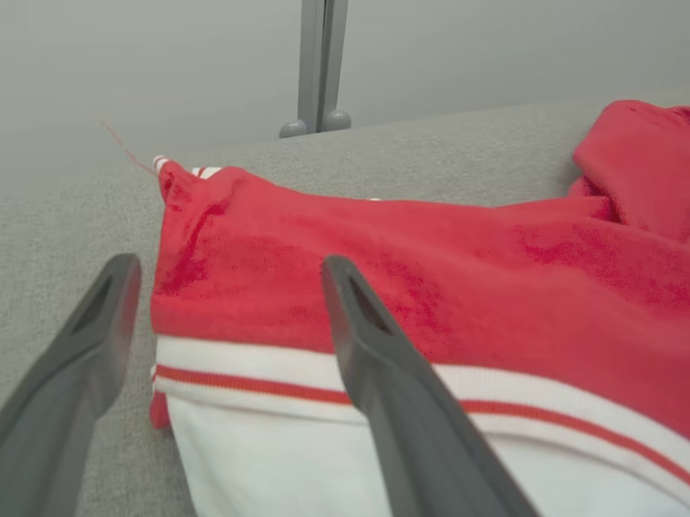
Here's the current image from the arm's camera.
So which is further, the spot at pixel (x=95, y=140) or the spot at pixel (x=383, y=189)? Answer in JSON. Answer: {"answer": "spot at pixel (x=95, y=140)"}
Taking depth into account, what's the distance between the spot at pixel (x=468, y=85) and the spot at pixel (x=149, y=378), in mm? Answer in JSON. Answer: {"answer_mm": 679}
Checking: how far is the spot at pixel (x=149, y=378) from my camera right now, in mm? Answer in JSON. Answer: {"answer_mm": 167}
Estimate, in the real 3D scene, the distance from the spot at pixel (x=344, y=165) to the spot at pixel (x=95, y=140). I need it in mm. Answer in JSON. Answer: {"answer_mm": 393}
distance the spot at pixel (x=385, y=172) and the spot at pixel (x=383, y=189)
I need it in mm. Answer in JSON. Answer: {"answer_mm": 23}
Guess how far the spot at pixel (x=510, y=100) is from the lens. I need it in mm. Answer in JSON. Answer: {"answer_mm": 770}
